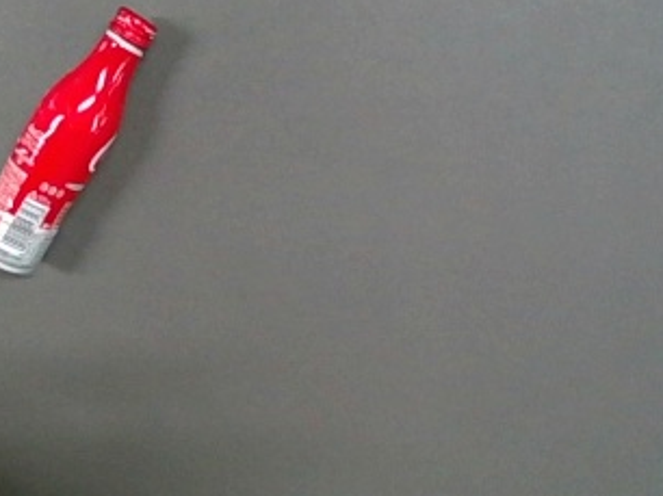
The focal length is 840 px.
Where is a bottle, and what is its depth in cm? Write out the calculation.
Position in the image: (61, 148)
Edges: (30, 118), (101, 161)
Apparent span = √((101 - 30)² + (161 - 118)²) = 83 px
Actual span ≈ 5.1 cm
Distance = focal length · actual span / apparent span = 840 · 5.1 / 83 = 51.6 cm
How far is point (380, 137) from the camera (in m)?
0.578
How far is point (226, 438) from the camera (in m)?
0.606
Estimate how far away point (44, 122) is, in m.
0.525
